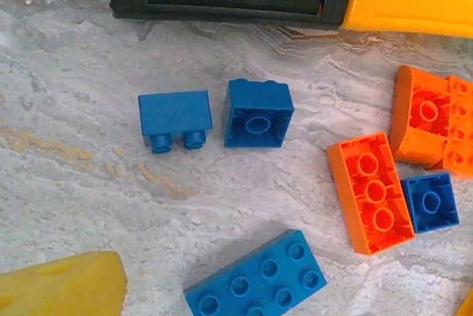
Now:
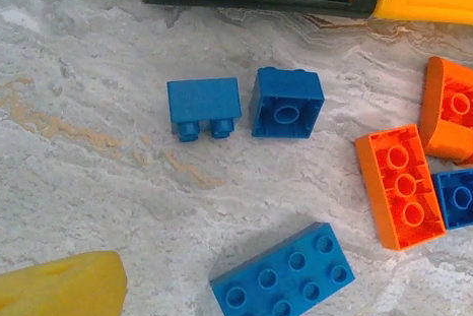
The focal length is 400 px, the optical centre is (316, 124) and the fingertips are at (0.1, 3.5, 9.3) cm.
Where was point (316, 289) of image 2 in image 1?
[288, 295]
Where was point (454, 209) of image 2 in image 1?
[423, 214]
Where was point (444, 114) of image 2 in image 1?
[412, 121]
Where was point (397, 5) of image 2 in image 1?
[365, 17]
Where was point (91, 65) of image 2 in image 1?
[63, 79]
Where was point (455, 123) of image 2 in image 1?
[423, 130]
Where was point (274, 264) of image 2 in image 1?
[246, 272]
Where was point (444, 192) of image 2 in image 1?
[413, 197]
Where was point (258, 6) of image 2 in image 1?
[229, 19]
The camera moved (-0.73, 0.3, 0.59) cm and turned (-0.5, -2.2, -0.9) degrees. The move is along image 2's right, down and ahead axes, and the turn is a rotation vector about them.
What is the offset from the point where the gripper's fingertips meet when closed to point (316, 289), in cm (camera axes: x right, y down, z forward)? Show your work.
In image 1: (288, 295)
Lens distortion: small
Corrected for the turn = (288, 295) rotated by (0.5, 2.2, 0.9) degrees = (301, 290)
Shift in x = 301 - 316 = -15 px
Pixels from centre = 301 - 316 = -15 px
Depth = (focal length * move right - pixels from centre * move ahead) / shift = (400 * (-0.73) - (-15) * 0.59) / (-15) = (-292 - (-8.85)) / (-15) = -283.15 / (-15) = 18.9 cm
Right of the camera = (x - centre x) * depth / focal length = (316 - 316) * 18.9 / 400 = 0.0 cm
Down from the camera = (y - centre y) * depth / focal length = (289 - 124) * 18.9 / 400 = 7.8 cm
Offset = (right, down, depth) - fingertips = (0.0, 7.8, 18.9) - (0.1, 3.5, 9.3) = (-0.1, 4.3, 9.6) cm
Between the fingers? no
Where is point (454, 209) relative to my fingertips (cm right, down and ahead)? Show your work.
In image 1: (423, 214)
Lens distortion: small
Corrected for the turn = (423, 214) rotated by (0.5, 2.2, 0.9) degrees = (438, 213)
Shift in x = 438 - 454 = -16 px
Pixels from centre = 438 - 316 = 122 px
Depth = (focal length * move right - pixels from centre * move ahead) / shift = (400 * (-0.73) - 122 * 0.59) / (-16) = (-292 - 71.98) / (-16) = -363.98 / (-16) = 22.7 cm
Right of the camera = (x - centre x) * depth / focal length = (454 - 316) * 22.7 / 400 = 7.8 cm
Down from the camera = (y - centre y) * depth / focal length = (209 - 124) * 22.7 / 400 = 4.8 cm
Offset = (right, down, depth) - fingertips = (7.8, 4.8, 22.7) - (0.1, 3.5, 9.3) = (7.7, 1.3, 13.4) cm
Between the fingers? no
